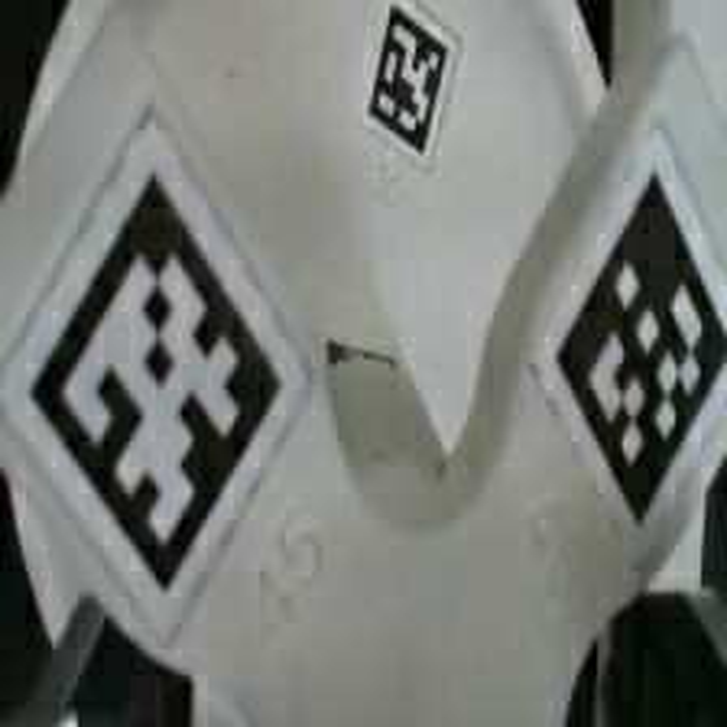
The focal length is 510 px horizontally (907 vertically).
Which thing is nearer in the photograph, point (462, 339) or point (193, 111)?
point (193, 111)

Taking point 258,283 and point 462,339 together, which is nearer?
point 258,283

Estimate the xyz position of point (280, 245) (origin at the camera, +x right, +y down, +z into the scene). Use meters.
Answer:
(-0.029, -0.021, 0.169)

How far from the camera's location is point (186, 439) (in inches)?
2.39

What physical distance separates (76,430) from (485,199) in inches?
5.65

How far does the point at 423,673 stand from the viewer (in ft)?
0.226

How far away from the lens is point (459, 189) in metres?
0.175

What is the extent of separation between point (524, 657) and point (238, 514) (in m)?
0.040

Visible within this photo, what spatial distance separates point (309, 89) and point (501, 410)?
0.373 ft

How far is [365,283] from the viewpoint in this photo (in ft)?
0.574

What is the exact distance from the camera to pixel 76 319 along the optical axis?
57 millimetres

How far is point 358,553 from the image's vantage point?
66 mm

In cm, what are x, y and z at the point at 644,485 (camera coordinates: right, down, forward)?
(3.8, 1.0, 7.2)

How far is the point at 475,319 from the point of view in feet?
0.601

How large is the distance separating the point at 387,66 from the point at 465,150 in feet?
0.101

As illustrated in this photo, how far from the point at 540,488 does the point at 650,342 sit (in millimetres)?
19

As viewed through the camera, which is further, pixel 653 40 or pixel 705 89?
pixel 653 40

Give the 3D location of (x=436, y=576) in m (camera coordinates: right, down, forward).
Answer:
(0.009, 0.016, 0.068)

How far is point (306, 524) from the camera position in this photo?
0.064 metres

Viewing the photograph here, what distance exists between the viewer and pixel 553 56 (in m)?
0.168

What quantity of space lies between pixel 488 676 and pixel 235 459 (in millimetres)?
38
